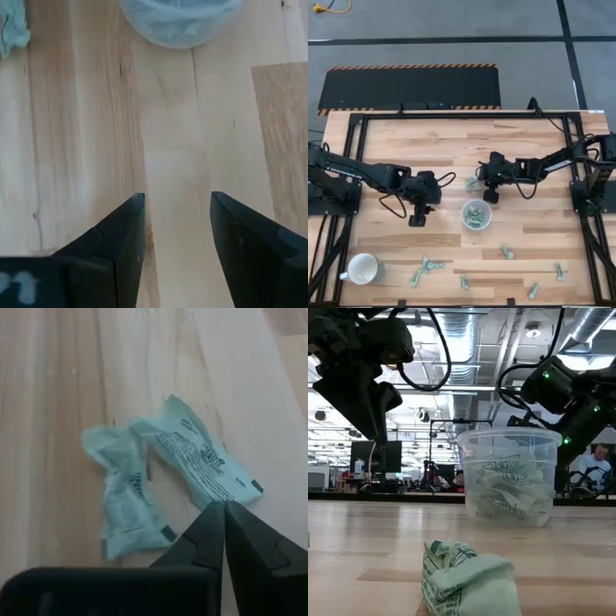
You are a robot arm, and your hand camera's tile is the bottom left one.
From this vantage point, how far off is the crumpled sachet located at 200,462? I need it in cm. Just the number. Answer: 11.9
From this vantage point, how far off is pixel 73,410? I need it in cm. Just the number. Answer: 14.0
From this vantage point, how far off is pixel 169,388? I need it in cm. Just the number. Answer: 14.3
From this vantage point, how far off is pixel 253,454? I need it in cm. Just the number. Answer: 12.6
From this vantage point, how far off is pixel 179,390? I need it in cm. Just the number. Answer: 14.2
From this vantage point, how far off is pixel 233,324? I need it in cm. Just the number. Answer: 16.0
